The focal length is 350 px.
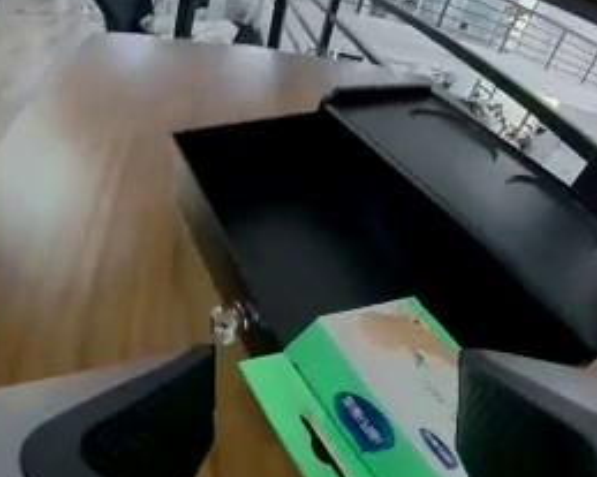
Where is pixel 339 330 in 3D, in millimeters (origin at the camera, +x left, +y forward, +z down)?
(-14, 121, 32)

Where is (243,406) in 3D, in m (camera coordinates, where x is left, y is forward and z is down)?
(0.026, 0.159, 0.079)

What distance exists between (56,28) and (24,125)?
2.93 metres

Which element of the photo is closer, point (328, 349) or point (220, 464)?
point (328, 349)

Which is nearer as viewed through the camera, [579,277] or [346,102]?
[579,277]

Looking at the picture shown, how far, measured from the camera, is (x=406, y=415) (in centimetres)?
10.4

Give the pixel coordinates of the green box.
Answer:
(386, 346)

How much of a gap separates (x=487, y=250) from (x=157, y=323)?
17.9cm

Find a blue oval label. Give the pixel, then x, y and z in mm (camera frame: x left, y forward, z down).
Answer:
[372,425], at (-22, 104, 59)

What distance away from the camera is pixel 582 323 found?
5.57 inches

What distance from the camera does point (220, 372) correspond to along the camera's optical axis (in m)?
0.17

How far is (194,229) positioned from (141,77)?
0.26 meters

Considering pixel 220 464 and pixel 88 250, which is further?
pixel 88 250

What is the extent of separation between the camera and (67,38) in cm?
206.7

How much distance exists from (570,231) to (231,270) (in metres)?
0.21

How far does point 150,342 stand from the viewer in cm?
17.2

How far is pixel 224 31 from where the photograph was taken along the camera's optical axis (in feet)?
4.10

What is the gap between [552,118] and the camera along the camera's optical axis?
1.432 feet

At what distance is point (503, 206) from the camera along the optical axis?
0.662 ft
